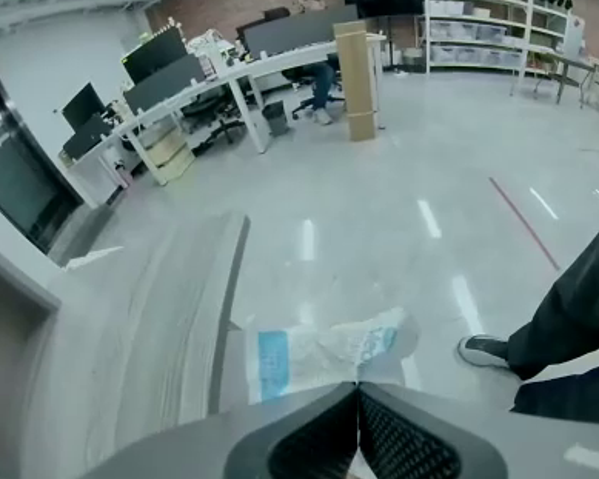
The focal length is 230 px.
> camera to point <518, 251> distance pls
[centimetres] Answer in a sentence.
In this image, the depth of point <518, 251> is roughly 76.5 centimetres.
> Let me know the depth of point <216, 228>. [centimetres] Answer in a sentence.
Point <216, 228> appears at a camera distance of 22.4 centimetres.
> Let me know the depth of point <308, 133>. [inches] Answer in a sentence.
Point <308, 133> is at a depth of 89.2 inches.
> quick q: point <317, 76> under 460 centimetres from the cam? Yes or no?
Yes
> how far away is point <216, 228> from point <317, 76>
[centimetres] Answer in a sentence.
The real-world distance between point <317, 76> and point <216, 228> is approximately 244.1 centimetres.
